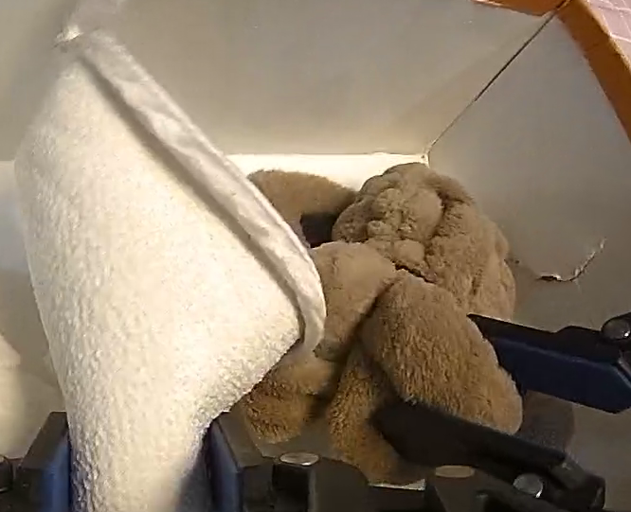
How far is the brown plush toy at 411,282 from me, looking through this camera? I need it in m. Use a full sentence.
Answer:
The camera is separated from the brown plush toy at 411,282 by 0.205m.
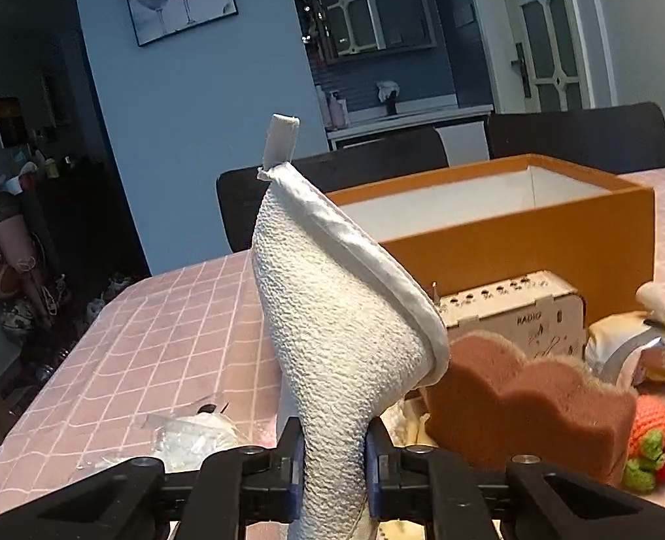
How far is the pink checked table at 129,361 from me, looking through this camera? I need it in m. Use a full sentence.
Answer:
The camera is separated from the pink checked table at 129,361 by 0.500m.
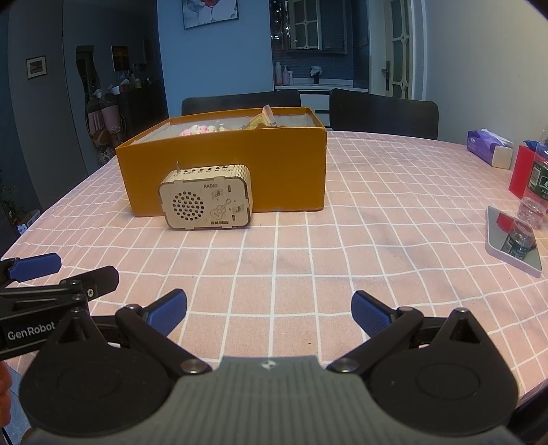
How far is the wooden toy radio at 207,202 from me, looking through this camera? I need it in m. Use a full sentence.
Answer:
The camera is separated from the wooden toy radio at 207,202 by 0.305m.
